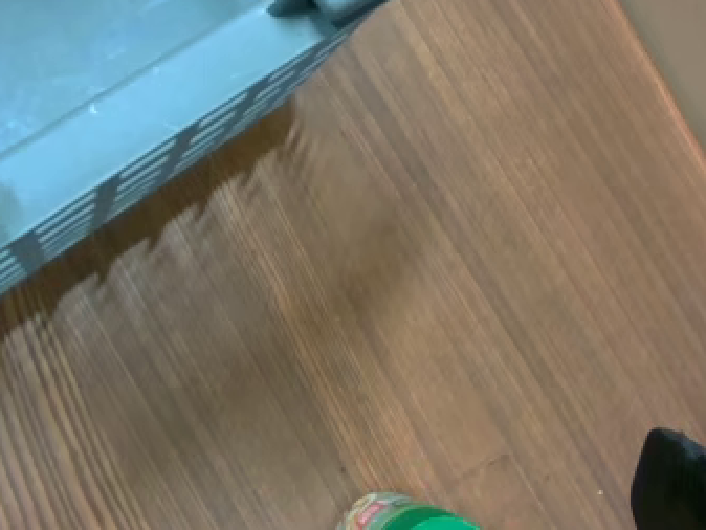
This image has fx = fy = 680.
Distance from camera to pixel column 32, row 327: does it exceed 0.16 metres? yes
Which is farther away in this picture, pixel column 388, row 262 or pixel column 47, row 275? pixel column 388, row 262
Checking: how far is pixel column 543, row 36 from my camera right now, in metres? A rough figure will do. 0.54 metres
